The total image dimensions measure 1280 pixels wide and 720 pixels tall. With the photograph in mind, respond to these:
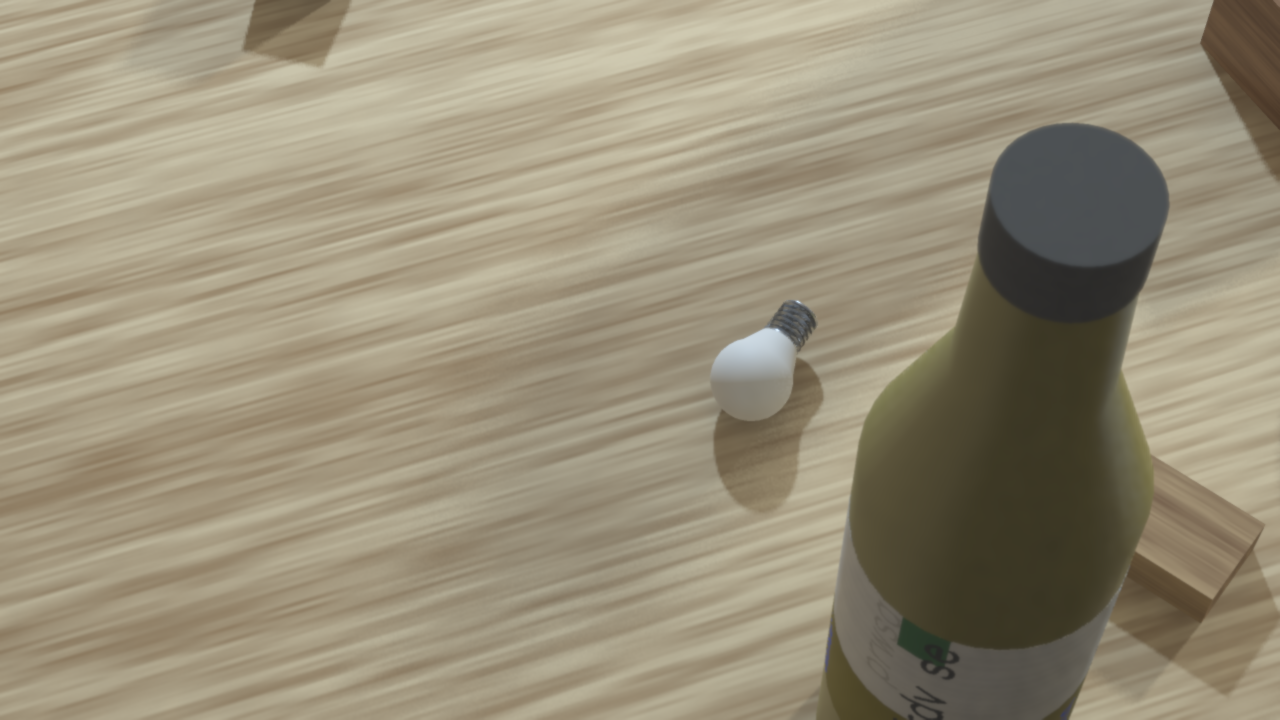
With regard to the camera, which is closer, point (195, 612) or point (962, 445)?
point (962, 445)

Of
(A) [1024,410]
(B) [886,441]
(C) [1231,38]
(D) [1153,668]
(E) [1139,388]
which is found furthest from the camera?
(C) [1231,38]

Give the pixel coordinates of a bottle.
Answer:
(1006,457)

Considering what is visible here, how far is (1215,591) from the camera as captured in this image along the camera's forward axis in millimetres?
580

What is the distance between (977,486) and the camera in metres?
0.427

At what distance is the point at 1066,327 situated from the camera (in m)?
0.387

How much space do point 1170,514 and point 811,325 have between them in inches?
4.32

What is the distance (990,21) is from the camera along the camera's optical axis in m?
0.701

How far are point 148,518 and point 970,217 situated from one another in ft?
0.820

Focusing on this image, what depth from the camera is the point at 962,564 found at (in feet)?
1.439

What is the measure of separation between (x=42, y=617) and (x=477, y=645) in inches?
4.52

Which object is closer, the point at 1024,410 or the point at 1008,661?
the point at 1024,410

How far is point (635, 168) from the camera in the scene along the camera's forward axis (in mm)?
671

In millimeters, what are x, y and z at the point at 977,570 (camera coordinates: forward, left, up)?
(438, -66, -41)

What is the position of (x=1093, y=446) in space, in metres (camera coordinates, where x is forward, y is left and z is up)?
(0.422, -0.085, -0.016)

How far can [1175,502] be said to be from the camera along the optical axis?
0.594m

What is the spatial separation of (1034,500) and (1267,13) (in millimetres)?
286

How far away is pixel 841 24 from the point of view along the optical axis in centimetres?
70.0
